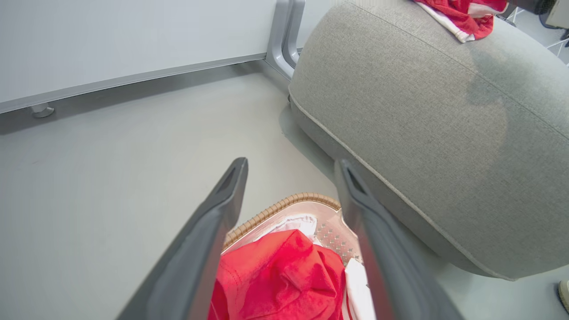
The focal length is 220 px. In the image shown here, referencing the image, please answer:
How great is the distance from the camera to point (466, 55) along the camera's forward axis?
279 mm

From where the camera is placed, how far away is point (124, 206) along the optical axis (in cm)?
32.8

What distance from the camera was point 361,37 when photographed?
1.089ft

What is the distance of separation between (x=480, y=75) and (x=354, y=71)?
0.162m

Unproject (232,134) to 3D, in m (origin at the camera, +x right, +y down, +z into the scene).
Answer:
(-0.114, -0.042, 0.489)

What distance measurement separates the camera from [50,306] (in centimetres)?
23.2

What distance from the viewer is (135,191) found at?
34.7cm

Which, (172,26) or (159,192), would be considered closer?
(159,192)

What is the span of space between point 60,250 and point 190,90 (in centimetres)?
39.4

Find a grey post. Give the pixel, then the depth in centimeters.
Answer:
(285, 36), 61.5 centimeters

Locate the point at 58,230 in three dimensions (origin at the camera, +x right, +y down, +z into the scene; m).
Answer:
(-0.308, 0.106, 0.282)

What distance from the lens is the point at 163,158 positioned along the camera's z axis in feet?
1.309

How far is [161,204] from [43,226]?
149 mm

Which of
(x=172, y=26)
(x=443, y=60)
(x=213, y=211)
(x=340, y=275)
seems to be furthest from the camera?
(x=172, y=26)

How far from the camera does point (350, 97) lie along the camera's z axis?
14.40 inches

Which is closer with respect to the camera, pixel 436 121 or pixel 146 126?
pixel 436 121

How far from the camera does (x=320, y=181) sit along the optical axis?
1.555 ft

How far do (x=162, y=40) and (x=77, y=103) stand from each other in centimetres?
21.1
